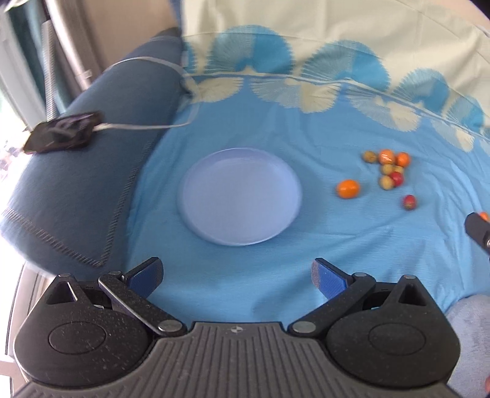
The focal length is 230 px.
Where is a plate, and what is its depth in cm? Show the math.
Location: (239, 196)
Edge pixels: (177, 197), (302, 197)
Size in pixels = 302 − 177 = 125 px
Actual size ≈ 22.7 cm
Depth = focal length × actual size ÷ size in pixels = 230 × 22.7 ÷ 125 = 41.8 cm
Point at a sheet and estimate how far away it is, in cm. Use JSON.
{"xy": [276, 275], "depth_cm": 31.2}
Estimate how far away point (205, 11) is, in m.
0.446
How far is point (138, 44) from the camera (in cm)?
67.3
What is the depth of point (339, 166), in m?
0.441
